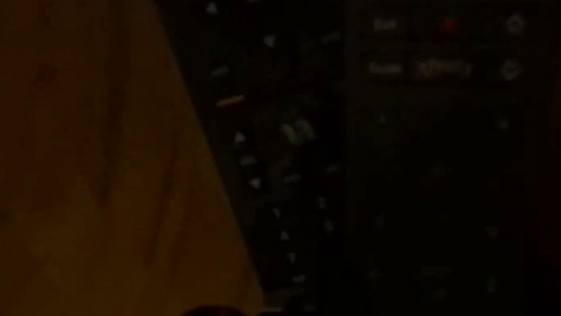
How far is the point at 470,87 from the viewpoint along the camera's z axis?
0.125m

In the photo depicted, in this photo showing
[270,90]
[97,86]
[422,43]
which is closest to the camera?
[422,43]

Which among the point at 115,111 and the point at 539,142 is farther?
the point at 115,111

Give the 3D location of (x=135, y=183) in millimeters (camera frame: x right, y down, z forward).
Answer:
(-54, 10, 227)

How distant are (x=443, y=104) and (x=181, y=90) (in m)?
0.120

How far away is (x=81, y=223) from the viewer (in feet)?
0.725

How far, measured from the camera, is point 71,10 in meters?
0.203

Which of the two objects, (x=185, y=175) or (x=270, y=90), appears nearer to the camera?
(x=270, y=90)

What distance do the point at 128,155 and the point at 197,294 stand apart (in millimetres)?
58

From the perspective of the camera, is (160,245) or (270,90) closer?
(270,90)

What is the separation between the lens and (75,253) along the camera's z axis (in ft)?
0.716

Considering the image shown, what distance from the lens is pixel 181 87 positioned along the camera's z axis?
0.732ft

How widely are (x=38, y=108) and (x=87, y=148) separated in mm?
21

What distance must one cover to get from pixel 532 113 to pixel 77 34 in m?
0.148

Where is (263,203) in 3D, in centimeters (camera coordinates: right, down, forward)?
(-0.6, 1.6, 20.6)

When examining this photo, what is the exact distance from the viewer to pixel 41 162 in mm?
214

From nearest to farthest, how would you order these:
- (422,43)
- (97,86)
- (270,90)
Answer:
(422,43), (270,90), (97,86)

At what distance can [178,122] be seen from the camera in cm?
22.7

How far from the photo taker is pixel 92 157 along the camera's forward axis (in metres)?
0.221

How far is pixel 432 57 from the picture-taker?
0.408ft

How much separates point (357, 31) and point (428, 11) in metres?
0.015

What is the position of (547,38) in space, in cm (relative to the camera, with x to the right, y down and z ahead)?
(5.3, -2.4, 11.9)
